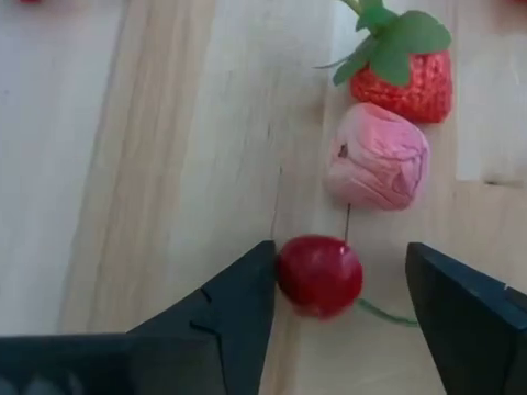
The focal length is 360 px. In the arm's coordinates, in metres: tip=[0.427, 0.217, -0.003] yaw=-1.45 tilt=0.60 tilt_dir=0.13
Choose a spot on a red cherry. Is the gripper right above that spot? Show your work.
Red cherry: at (318, 274)
Where the gripper would land: (352, 258)
Offset right in the image ~ -0.010 m
Offset up in the image ~ -0.005 m
Image right, in the arm's axes = (cos(yaw), sin(yaw)) = (cos(-1.45), sin(-1.45)) = (0.121, -0.993)
Image up, in the arm's axes = (-sin(yaw), cos(yaw)) = (0.993, 0.121)
Move = offset right * image right + offset up * image up = -0.010 * (0.121, -0.993) + (-0.005) * (0.993, 0.121) = (-0.006, 0.009) m
Goal = tip + move = (0.427, 0.217) + (-0.006, 0.009) = (0.421, 0.226) m
Distance to move = sqrt((-0.006)**2 + 0.009**2) = 0.011 m
Lined up (within 0.02 m)? 0.011 < 0.02, so yes
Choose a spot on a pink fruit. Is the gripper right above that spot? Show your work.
Pink fruit: at (379, 158)
Where the gripper would land: (352, 258)
Offset right in the image ~ 0.006 m
Offset up in the image ~ 0.026 m
Image right, in the arm's axes = (cos(yaw), sin(yaw)) = (cos(-1.45), sin(-1.45)) = (0.121, -0.993)
Image up, in the arm's axes = (-sin(yaw), cos(yaw)) = (0.993, 0.121)
Move = offset right * image right + offset up * image up = 0.006 * (0.121, -0.993) + 0.026 * (0.993, 0.121) = (0.027, -0.003) m
Goal = tip + move = (0.427, 0.217) + (0.027, -0.003) = (0.454, 0.214) m
Distance to move = sqrt(0.027**2 + (-0.003)**2) = 0.027 m
Lined up (within 0.02 m)? 0.027 >= 0.02, so no
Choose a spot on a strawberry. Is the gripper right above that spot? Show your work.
Strawberry: at (406, 70)
Where the gripper would land: (352, 258)
Offset right in the image ~ 0.014 m
Offset up in the image ~ 0.050 m
Image right, in the arm's axes = (cos(yaw), sin(yaw)) = (cos(-1.45), sin(-1.45)) = (0.121, -0.993)
Image up, in the arm's axes = (-sin(yaw), cos(yaw)) = (0.993, 0.121)
Move = offset right * image right + offset up * image up = 0.014 * (0.121, -0.993) + 0.050 * (0.993, 0.121) = (0.051, -0.008) m
Goal = tip + move = (0.427, 0.217) + (0.051, -0.008) = (0.478, 0.209) m
Distance to move = sqrt(0.051**2 + (-0.008)**2) = 0.052 m
Lined up (within 0.02 m)? 0.052 >= 0.02, so no
